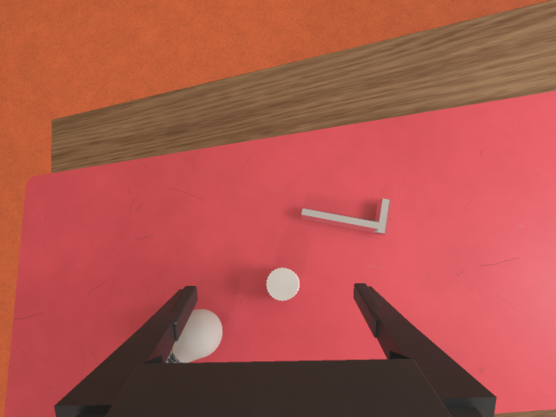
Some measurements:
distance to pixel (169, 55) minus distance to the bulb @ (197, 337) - 113cm
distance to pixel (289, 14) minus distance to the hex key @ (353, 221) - 108cm
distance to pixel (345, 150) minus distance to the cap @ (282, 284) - 3cm
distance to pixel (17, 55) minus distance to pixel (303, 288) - 122cm
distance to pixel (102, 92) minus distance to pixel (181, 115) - 106cm
